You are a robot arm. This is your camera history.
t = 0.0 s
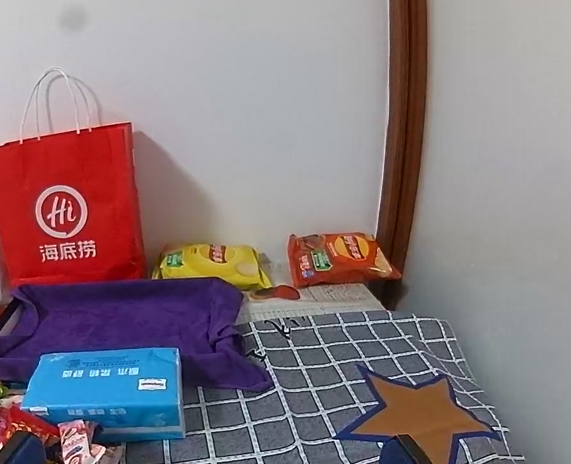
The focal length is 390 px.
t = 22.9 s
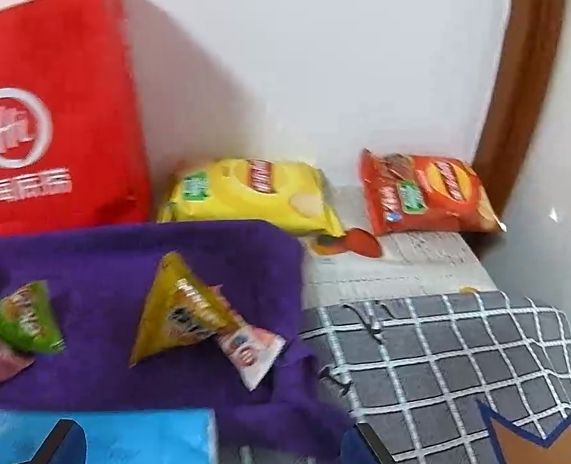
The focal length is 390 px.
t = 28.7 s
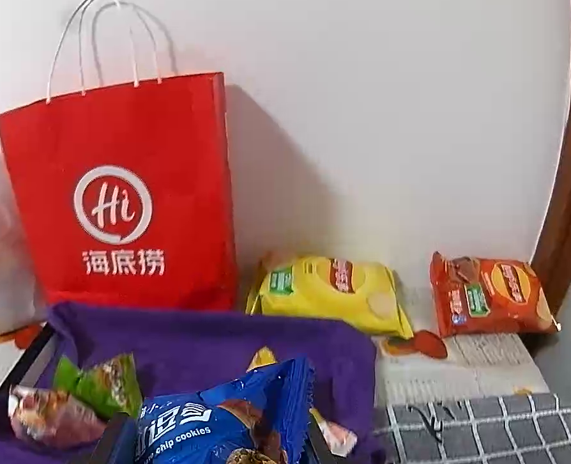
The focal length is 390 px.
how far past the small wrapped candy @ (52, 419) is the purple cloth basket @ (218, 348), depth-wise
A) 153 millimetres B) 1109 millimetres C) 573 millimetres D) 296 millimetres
A
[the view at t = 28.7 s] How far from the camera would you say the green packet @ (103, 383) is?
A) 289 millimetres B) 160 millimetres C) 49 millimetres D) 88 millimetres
A
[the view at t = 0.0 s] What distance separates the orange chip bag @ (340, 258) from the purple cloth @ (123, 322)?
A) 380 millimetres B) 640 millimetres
A
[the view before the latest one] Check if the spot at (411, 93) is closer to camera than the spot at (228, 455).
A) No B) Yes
A
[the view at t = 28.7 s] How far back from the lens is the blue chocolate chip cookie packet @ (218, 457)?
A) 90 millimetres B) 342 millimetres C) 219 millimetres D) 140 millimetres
A
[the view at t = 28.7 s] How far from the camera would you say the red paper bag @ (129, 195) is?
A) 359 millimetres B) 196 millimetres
A
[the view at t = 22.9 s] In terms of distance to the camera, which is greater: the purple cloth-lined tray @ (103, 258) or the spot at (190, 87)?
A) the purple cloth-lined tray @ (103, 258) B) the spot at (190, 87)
B
